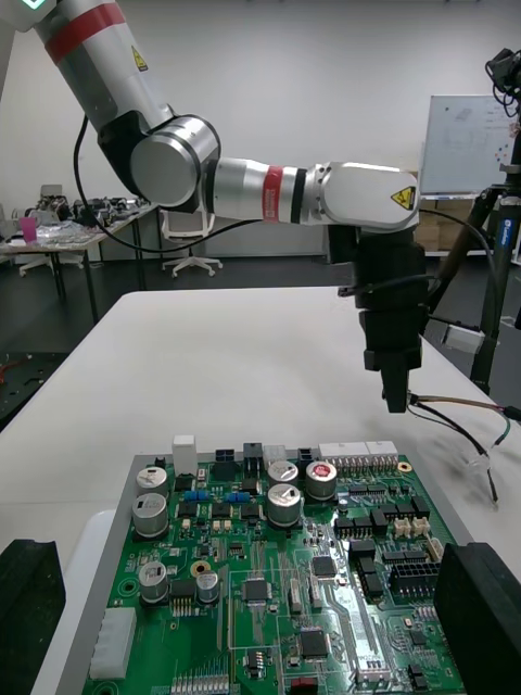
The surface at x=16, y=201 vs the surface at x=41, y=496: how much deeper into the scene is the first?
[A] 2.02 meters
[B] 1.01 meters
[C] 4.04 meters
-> [C] 4.04 meters
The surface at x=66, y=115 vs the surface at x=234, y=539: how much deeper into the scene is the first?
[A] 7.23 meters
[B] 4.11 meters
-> [B] 4.11 meters
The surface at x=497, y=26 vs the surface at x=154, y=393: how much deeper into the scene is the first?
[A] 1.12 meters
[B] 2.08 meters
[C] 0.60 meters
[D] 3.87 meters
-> [D] 3.87 meters
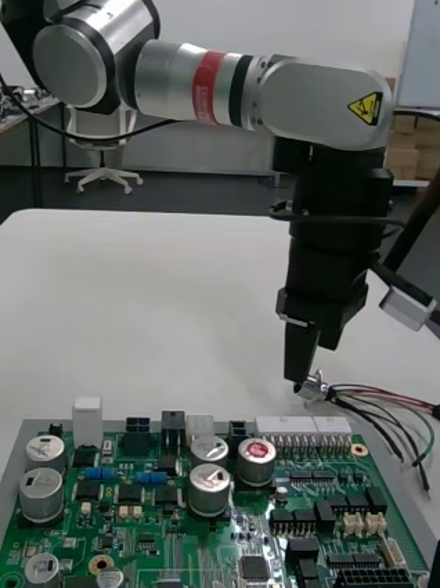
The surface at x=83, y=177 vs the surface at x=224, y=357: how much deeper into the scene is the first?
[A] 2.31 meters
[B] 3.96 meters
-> [B] 3.96 meters
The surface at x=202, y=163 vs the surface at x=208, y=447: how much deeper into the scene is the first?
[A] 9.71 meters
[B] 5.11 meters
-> [B] 5.11 meters
